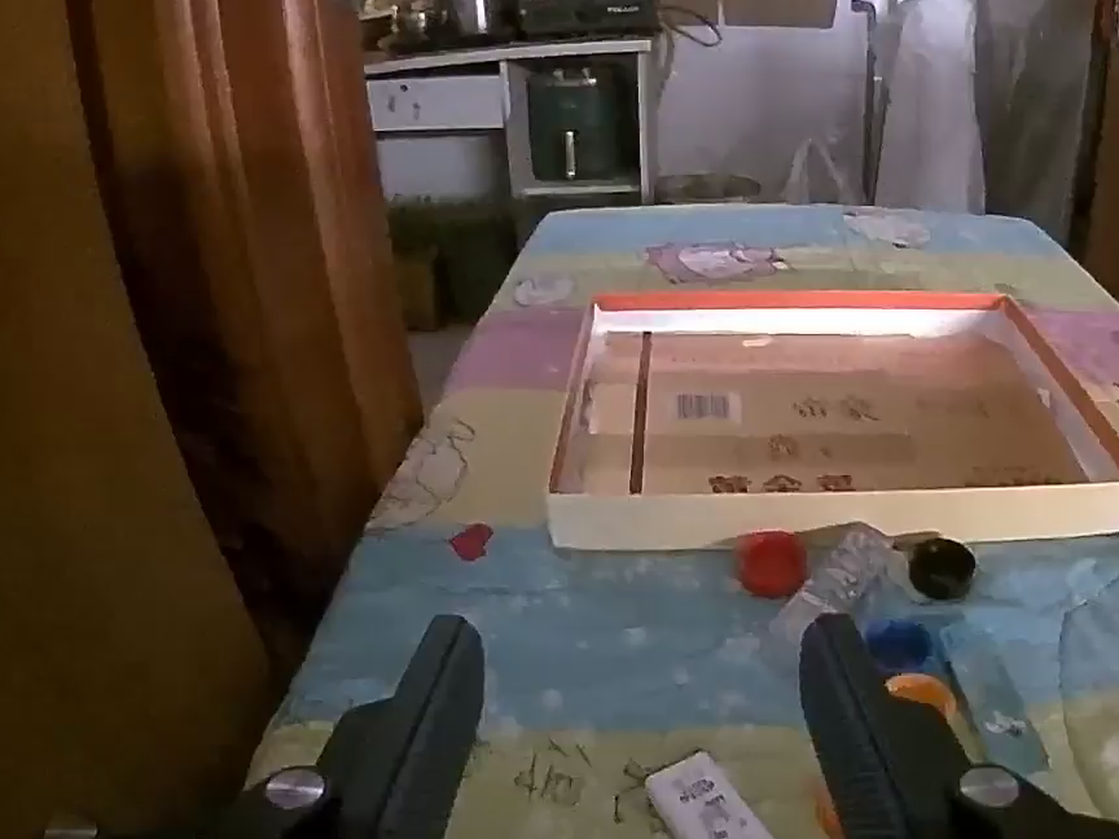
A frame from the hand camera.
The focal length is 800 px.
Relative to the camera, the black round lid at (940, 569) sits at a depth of 13.3 inches.
